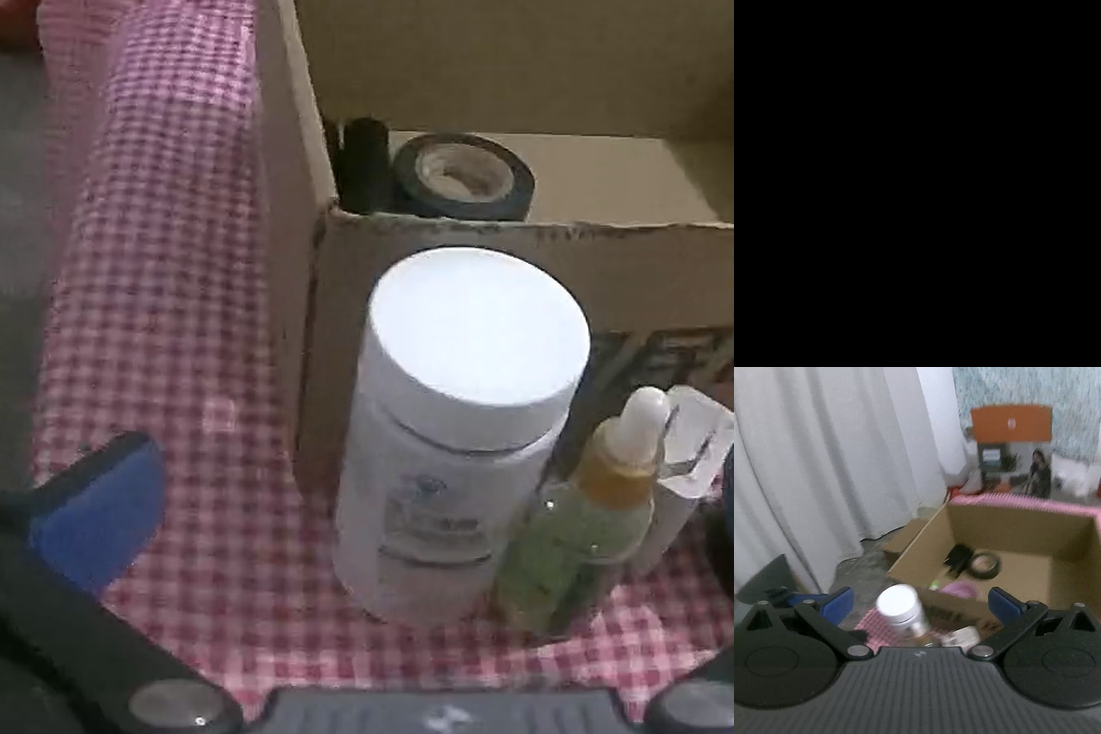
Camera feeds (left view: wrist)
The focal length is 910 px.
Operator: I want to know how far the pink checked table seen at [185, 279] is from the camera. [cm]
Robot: 34.6 cm.
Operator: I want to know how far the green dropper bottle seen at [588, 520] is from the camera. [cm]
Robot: 22.2 cm.
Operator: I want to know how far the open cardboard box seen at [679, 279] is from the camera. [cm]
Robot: 25.2 cm.
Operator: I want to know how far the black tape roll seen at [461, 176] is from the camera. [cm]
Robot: 42.1 cm.
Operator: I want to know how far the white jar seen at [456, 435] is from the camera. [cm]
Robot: 19.3 cm.
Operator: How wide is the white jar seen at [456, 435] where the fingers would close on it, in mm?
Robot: 48 mm.
